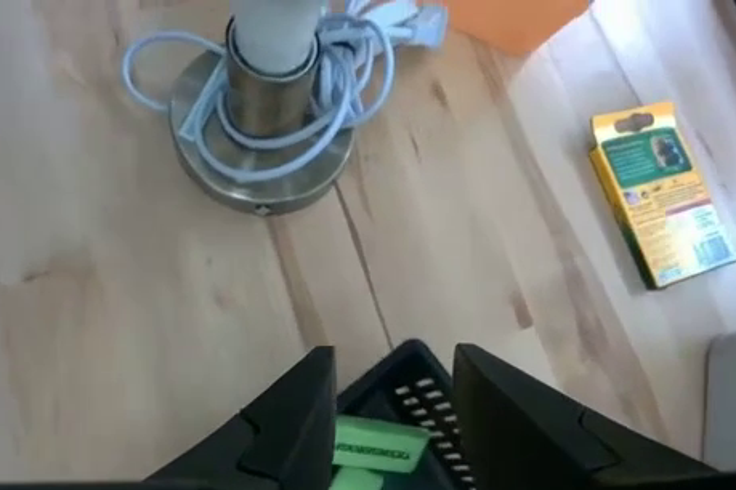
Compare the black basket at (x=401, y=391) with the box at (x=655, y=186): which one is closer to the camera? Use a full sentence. Between the box at (x=655, y=186) and the black basket at (x=401, y=391), the nearer to the camera turns out to be the black basket.
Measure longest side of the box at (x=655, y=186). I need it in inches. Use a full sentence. The object referred to as the box at (x=655, y=186) is roughly 4.5 in long.
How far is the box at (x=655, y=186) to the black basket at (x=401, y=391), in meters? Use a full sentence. Between the box at (x=655, y=186) and the black basket at (x=401, y=391), the distance is 0.218 m.
